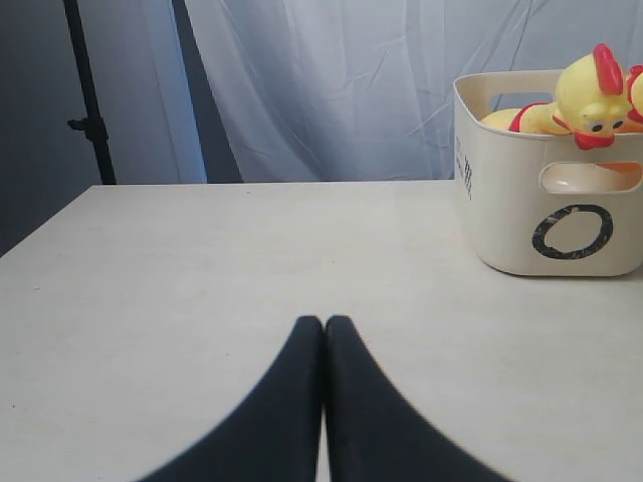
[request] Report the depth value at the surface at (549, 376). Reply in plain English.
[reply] Roughly 36.3 cm from the viewpoint.
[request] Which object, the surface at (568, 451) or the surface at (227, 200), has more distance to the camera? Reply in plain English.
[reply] I think the surface at (227, 200).
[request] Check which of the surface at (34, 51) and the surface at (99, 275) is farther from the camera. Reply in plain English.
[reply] I'd go with the surface at (34, 51).
